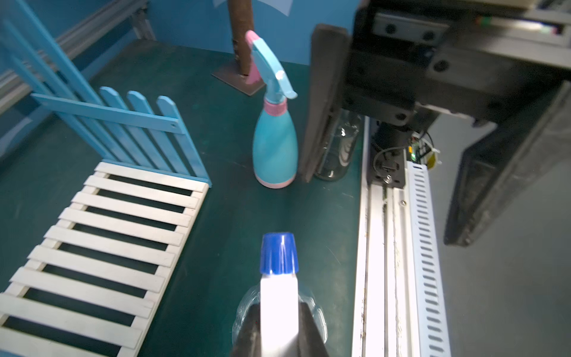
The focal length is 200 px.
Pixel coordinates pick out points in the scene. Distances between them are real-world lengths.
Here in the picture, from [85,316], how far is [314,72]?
14.56 inches

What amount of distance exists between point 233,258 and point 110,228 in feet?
0.65

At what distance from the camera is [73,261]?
0.28m

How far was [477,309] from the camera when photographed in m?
0.28

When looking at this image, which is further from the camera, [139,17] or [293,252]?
[139,17]

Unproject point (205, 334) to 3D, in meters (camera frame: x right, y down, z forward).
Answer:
(-0.099, 0.177, 0.258)

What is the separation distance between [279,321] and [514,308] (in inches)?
16.37

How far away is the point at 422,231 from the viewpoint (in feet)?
1.09

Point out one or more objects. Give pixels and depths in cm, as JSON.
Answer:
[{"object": "dark bottle", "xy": [338, 155], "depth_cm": 33.3}, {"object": "teal bottle", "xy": [275, 148], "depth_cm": 29.5}]

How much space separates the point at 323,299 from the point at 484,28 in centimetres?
29.1

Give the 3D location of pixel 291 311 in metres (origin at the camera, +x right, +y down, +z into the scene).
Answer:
(0.003, 0.041, 0.071)

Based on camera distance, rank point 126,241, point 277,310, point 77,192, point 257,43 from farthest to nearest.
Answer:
point 77,192 → point 126,241 → point 257,43 → point 277,310

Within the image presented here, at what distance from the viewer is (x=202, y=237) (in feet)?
1.04

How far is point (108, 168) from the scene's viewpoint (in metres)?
0.36

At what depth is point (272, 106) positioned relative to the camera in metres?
0.25

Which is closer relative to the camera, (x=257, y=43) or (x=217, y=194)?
(x=257, y=43)

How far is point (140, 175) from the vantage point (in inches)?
14.02

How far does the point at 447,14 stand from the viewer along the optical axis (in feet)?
0.32
